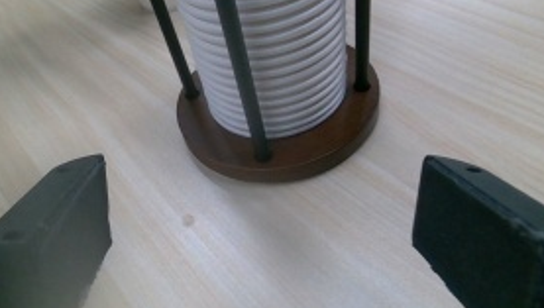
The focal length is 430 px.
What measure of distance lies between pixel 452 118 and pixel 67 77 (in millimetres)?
243

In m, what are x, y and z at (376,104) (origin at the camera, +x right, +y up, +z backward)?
(0.050, 0.024, -0.214)

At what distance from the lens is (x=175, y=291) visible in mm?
176

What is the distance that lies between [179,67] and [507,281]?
0.596 feet

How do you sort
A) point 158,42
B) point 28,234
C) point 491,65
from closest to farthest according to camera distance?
point 28,234 → point 491,65 → point 158,42

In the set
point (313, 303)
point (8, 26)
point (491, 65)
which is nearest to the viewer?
point (313, 303)

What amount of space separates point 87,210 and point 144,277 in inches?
4.33

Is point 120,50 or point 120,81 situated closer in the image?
point 120,81

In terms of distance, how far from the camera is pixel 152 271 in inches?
7.19

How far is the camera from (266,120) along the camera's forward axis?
0.646 feet

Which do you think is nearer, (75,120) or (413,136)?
(413,136)

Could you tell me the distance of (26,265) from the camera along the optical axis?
0.061 m

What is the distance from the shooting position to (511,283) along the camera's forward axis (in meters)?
0.073

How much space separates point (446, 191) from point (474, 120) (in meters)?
0.142

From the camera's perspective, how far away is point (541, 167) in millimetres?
193

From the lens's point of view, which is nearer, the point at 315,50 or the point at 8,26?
the point at 315,50

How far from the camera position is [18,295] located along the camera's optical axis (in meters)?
0.062

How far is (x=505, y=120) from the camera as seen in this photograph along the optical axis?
0.211m

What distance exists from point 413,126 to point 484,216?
0.471 feet

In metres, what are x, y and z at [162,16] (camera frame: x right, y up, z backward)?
(-0.052, 0.065, -0.196)

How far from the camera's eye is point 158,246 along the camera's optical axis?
0.191 meters

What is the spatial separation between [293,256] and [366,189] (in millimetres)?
46

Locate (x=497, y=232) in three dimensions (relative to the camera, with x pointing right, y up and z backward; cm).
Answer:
(3.7, -1.3, -7.5)
